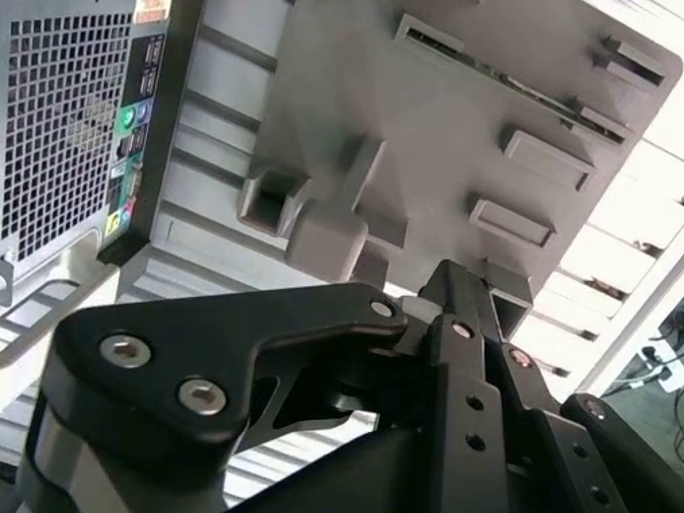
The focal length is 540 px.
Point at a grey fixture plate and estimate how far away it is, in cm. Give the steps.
Location: (358, 77)
Edge pixels: (257, 136), (630, 148)
Size in pixels = sqrt((630 - 257)**2 + (148 - 136)**2) = 373 px
Real size ~ 23.3 cm
Distance from the camera = focal length * real size / size in pixels = 540 * 23.3 / 373 = 33.7 cm
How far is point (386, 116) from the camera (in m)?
0.33
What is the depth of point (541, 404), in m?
0.12
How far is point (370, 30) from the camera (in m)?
0.30
